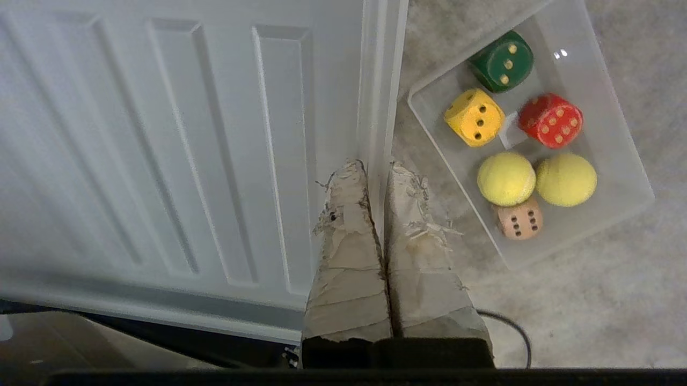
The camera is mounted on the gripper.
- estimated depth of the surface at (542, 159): 440 mm.
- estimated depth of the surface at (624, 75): 399 mm.
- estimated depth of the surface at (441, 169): 448 mm.
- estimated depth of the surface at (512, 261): 502 mm.
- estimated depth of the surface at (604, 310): 541 mm.
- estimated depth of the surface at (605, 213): 469 mm.
